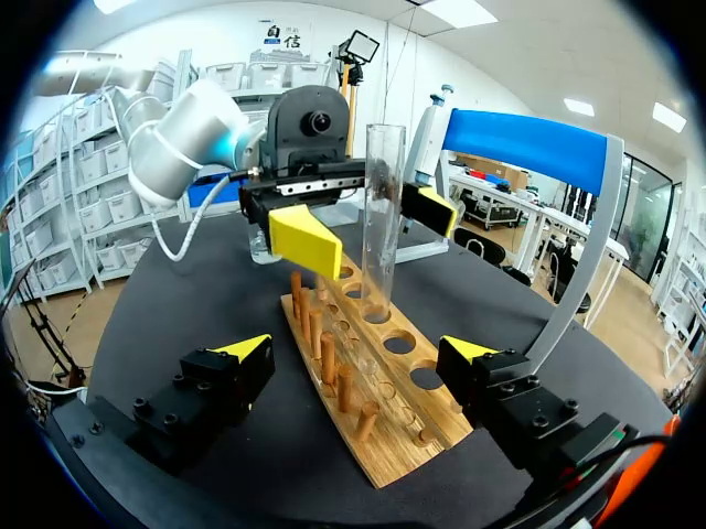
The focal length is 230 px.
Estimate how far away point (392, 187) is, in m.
0.115
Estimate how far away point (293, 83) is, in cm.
133.3
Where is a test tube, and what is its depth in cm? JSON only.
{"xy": [386, 138], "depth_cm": 10.3}
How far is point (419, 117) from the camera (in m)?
2.504
